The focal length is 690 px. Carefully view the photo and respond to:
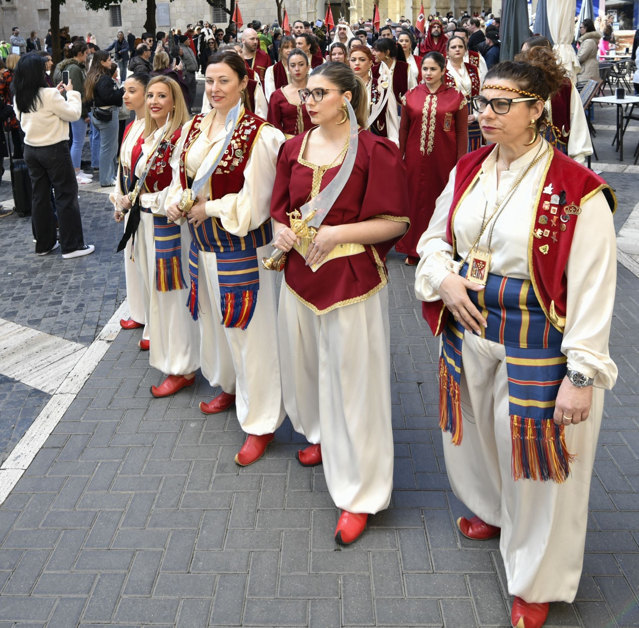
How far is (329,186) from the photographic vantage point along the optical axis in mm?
3066

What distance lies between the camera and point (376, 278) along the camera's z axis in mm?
3248

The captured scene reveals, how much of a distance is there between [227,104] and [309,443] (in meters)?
1.97

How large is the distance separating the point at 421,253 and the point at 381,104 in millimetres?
4604

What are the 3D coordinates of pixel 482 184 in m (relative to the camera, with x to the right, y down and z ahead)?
(0.63, -0.50, 2.69)

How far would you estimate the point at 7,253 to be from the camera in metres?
8.12

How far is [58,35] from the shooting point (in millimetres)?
19891

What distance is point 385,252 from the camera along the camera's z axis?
10.9 ft

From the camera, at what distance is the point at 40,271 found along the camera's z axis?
7.50 metres

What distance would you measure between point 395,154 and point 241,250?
1.11 meters

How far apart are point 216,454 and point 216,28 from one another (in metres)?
30.7

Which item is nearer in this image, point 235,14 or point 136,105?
point 136,105

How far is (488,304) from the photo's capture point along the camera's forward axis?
263 centimetres

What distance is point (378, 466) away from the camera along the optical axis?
11.1 feet

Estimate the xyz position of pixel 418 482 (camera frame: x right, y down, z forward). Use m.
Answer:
(0.53, 0.90, 3.72)

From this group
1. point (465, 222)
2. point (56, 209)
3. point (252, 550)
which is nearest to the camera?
point (465, 222)

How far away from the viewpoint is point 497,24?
2177 centimetres

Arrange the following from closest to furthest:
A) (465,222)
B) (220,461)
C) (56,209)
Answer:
(465,222)
(220,461)
(56,209)

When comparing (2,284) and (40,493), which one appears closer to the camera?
(40,493)

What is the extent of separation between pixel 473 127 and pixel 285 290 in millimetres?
4799

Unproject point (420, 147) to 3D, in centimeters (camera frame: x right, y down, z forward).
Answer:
(98, -162, 674)

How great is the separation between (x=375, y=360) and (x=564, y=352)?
1.03 m

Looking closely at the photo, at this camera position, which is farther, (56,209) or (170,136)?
(56,209)
